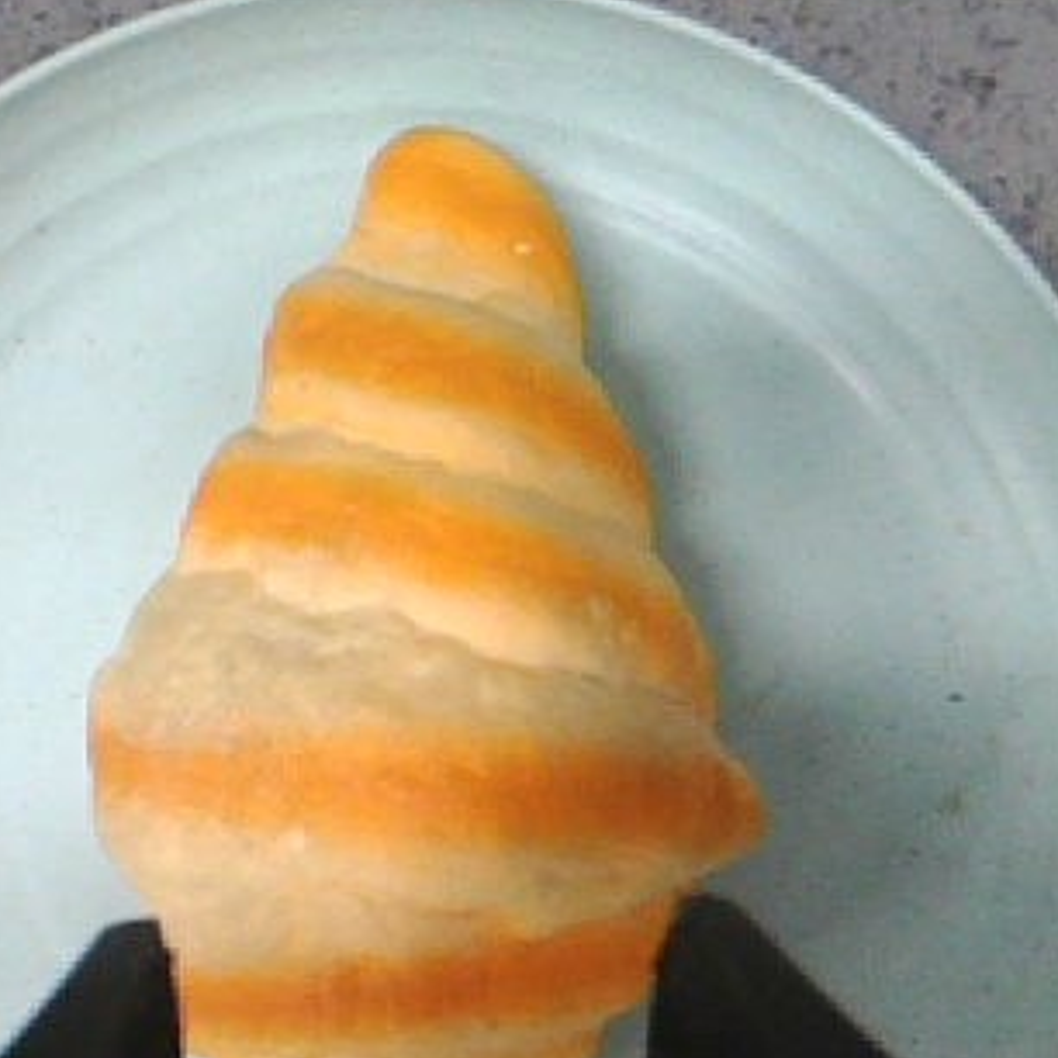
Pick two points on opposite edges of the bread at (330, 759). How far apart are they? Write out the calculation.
True span ≈ 7.8 cm
Opposite edges: (106, 837), (701, 632)
Span in the image = √((701 − 106)² + (837 − 632)²) = 629 px
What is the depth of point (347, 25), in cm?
24.0
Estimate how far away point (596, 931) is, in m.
0.200
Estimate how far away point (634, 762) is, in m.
0.196
